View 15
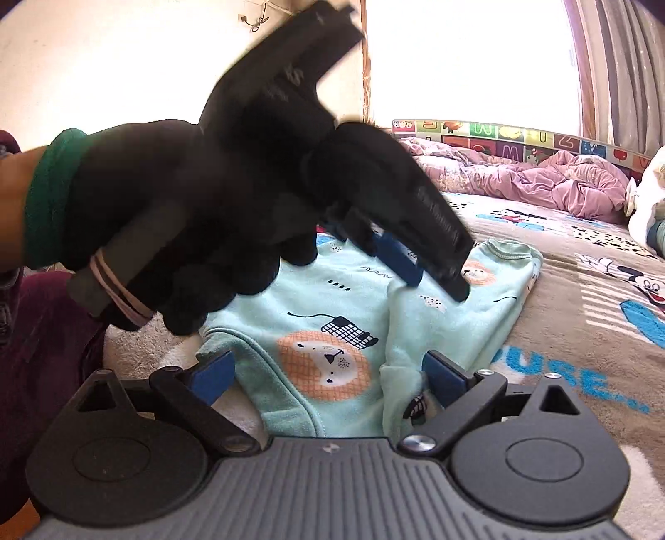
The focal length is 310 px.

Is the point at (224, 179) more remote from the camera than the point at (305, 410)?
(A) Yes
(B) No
B
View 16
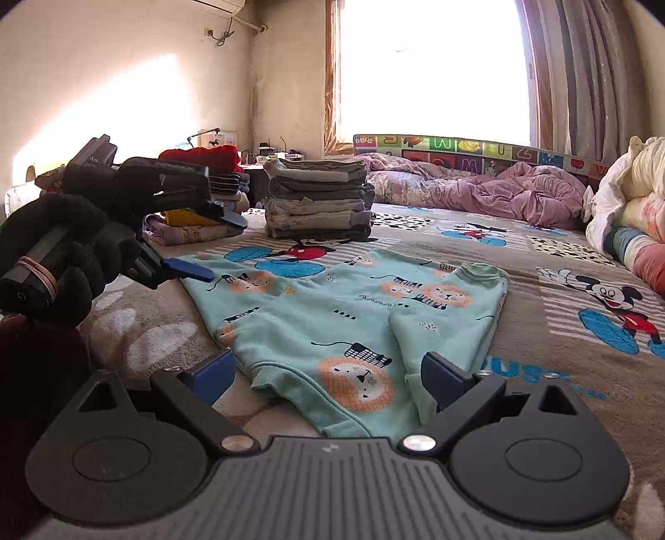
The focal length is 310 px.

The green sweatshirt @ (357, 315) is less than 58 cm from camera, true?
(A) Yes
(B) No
A
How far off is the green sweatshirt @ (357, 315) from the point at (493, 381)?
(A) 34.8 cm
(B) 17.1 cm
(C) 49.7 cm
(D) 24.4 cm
D
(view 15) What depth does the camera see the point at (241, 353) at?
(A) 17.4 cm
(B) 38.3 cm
A
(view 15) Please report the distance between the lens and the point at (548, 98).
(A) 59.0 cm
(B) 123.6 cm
B
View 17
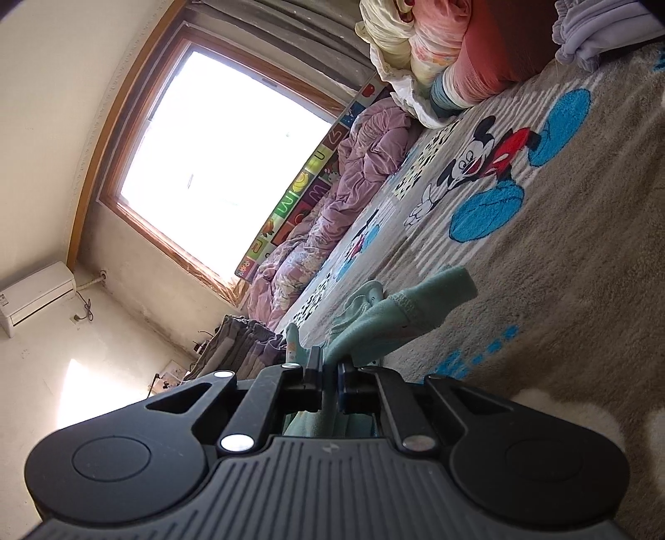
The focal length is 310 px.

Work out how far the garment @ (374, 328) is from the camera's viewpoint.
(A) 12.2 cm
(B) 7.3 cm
A
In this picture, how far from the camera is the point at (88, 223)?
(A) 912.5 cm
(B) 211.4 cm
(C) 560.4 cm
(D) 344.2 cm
B
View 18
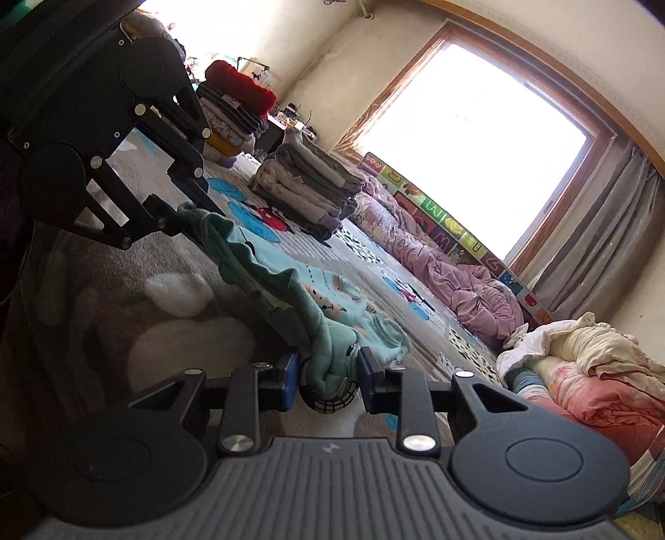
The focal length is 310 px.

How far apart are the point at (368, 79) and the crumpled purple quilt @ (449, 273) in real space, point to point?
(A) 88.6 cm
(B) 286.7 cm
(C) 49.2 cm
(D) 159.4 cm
D
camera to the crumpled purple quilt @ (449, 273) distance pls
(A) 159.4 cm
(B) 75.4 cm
A
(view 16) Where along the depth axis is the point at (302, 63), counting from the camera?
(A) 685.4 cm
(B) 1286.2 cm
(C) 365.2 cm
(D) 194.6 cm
D
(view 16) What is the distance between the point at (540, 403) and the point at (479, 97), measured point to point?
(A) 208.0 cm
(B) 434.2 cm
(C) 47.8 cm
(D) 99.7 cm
A
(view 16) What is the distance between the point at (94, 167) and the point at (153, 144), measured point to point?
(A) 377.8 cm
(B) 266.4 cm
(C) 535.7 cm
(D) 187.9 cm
D
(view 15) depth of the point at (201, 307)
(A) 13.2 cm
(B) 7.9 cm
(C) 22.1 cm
A
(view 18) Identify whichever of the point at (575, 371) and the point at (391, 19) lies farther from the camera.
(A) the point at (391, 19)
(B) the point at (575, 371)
A
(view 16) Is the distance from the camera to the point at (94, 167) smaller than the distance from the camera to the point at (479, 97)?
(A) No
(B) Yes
B
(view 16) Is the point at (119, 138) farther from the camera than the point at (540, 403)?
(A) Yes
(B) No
A
